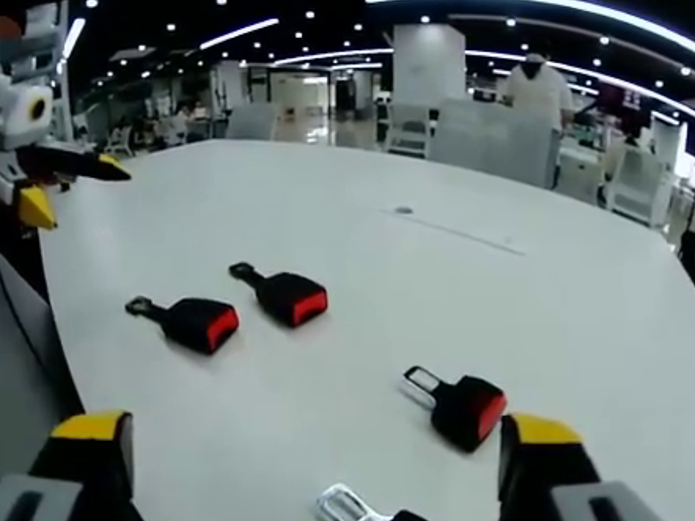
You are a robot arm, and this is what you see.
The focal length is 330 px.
Tell me: the point at x=330, y=361 or the point at x=338, y=173, which is nearer the camera?
Answer: The point at x=330, y=361.
Tell me: the point at x=463, y=490 or the point at x=467, y=107, which is nearer the camera?
Answer: The point at x=463, y=490.
Tell me: the point at x=180, y=362 or the point at x=513, y=447, which is nearer the camera?
Answer: The point at x=513, y=447.
Could you tell me how far apart the point at x=463, y=490 and the point at x=348, y=63 really are?
Answer: 677.7 cm.
Give the 3D distance separating the point at x=513, y=447 and the point at x=338, y=173.
Answer: 90.8 cm.
How far are the point at x=467, y=107 and the point at x=330, y=361 from each other?
Answer: 113.8 cm.
Estimate the distance between the camera and the point at x=348, y=63.
Answer: 566.6 cm.
